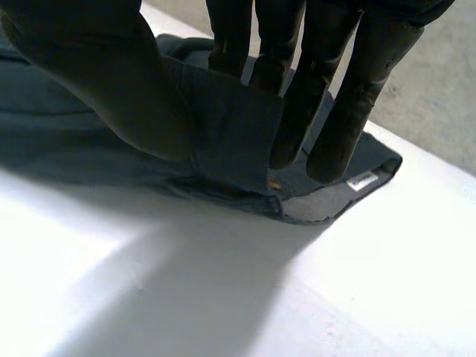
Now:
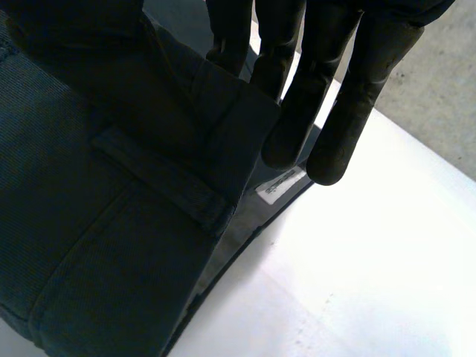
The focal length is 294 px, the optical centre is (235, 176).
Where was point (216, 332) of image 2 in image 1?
[258, 329]
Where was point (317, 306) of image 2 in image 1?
[343, 303]
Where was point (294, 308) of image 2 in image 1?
[323, 306]
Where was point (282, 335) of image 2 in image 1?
[316, 329]
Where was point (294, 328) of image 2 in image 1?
[325, 323]
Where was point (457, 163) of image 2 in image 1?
[461, 165]
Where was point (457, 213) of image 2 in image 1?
[466, 212]
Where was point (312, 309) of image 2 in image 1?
[339, 306]
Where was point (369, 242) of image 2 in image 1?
[383, 244]
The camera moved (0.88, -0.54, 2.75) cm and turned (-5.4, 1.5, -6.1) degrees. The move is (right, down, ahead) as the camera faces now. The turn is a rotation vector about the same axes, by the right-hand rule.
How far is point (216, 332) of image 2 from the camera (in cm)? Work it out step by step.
In image 1: (258, 329)
Lens distortion: small
With the camera's turn undone = (258, 329) rotated by (5.4, -1.5, 6.1) degrees = (235, 296)
Parallax in y = 296 − 332 = -36 px
Pixels from centre = 296 − 176 = 120 px
Depth = (focal length × move down − pixels from centre × move ahead) ÷ parallax = (294 × (-0.54) − 120 × 2.75) ÷ (-36) = (-158.76 − 330) ÷ (-36) = -488.76 ÷ (-36) = 13.6 cm
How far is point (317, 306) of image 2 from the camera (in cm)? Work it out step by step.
In image 1: (343, 303)
Lens distortion: small
With the camera's turn undone = (343, 303) rotated by (5.4, -1.5, 6.1) degrees = (319, 280)
Parallax in y = 280 − 306 = -26 px
Pixels from centre = 280 − 176 = 104 px
Depth = (focal length × move down − pixels from centre × move ahead) ÷ parallax = (294 × (-0.54) − 104 × 2.75) ÷ (-26) = (-158.76 − 286) ÷ (-26) = -444.76 ÷ (-26) = 17.1 cm
